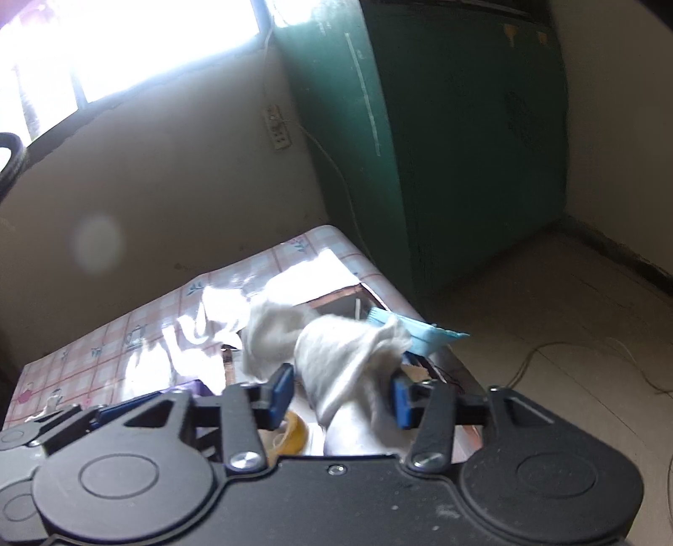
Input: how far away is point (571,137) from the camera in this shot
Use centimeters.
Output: approximately 78.0 cm
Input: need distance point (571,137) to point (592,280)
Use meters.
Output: approximately 0.521 m
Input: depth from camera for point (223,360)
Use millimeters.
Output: approximately 358 mm
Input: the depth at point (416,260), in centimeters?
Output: approximately 76.8 cm
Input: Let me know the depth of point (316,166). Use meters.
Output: approximately 1.086 m
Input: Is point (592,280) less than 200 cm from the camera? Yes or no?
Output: yes
